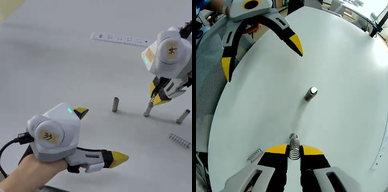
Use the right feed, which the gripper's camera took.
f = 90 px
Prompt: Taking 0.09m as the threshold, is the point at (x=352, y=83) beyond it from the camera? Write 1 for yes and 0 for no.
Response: 1

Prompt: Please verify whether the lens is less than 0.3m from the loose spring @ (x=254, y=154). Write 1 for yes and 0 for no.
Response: 1

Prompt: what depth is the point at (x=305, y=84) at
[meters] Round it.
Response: 0.21

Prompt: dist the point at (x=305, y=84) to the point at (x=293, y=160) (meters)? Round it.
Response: 0.19

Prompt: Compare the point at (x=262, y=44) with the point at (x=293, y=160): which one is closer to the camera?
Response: point at (x=293, y=160)

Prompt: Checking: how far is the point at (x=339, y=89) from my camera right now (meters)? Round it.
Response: 0.22

